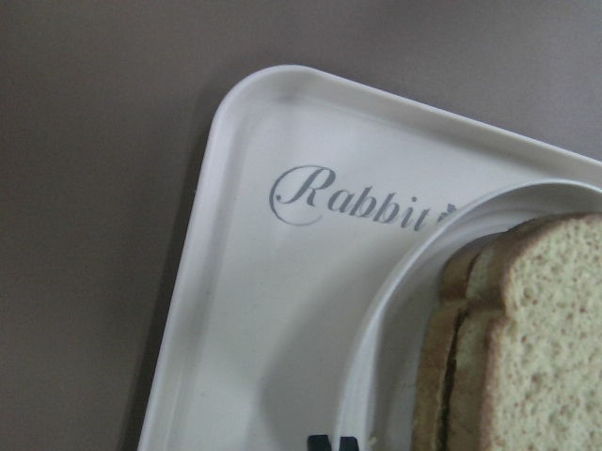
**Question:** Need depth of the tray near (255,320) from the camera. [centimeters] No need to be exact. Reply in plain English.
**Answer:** The tray near (255,320) is at a depth of 18 cm.

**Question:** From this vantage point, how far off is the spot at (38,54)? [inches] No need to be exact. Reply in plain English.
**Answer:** Seen from the camera, the spot at (38,54) lies at a depth of 6 in.

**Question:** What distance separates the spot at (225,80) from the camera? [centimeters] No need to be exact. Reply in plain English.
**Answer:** The depth of the spot at (225,80) is 17 cm.

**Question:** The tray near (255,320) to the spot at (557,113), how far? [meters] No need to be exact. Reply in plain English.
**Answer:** distance from the tray near (255,320) to the spot at (557,113) is roughly 0.18 m

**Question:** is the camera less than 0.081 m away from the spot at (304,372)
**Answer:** no

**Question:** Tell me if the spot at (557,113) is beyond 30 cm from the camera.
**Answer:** no

